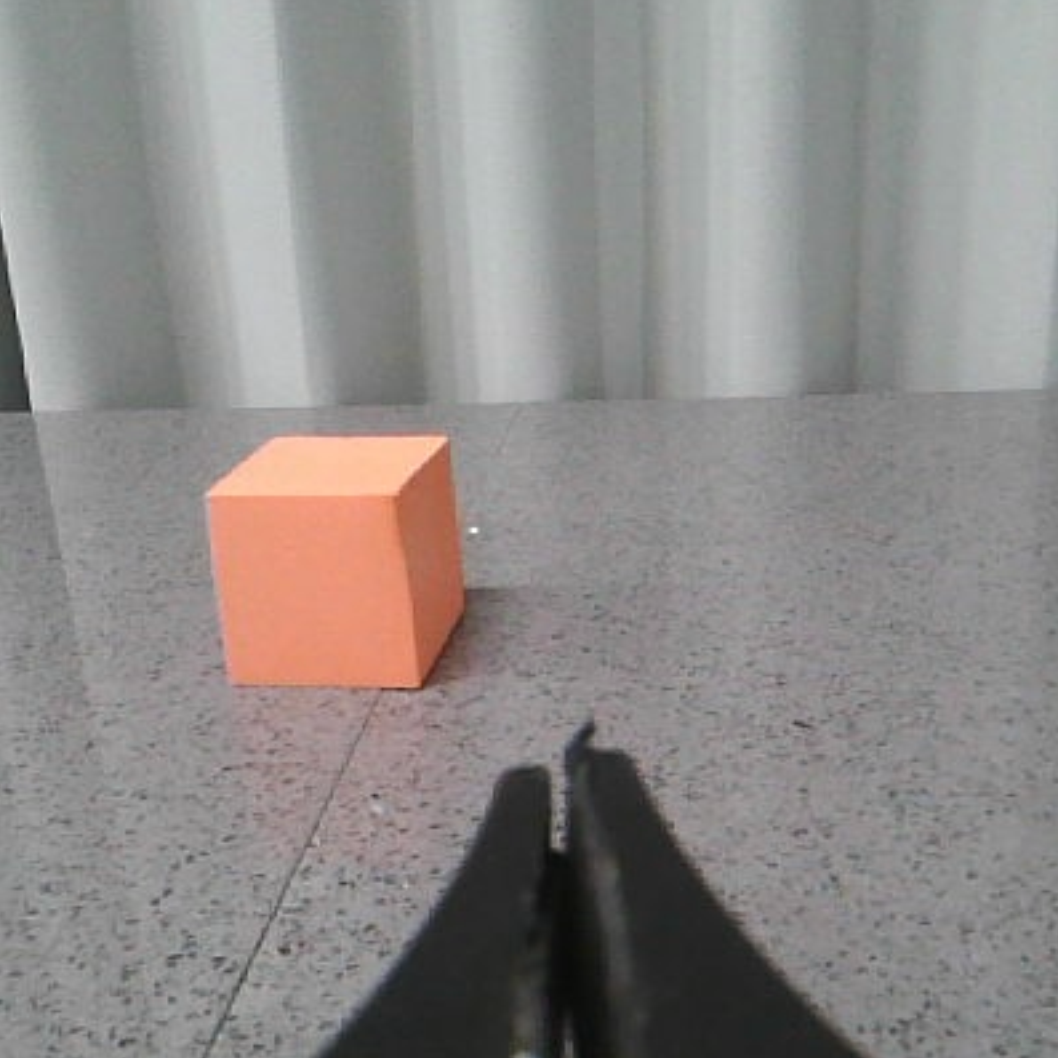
**Question:** What does the orange cube measure across? Reply in plain English.
**Answer:** Width-wise, the orange cube comes in at 0.081 metres.

**Question:** please estimate depth for the orange cube
Reply in plain English.
**Answer:** The orange cube appears at a camera distance of 0.383 metres.

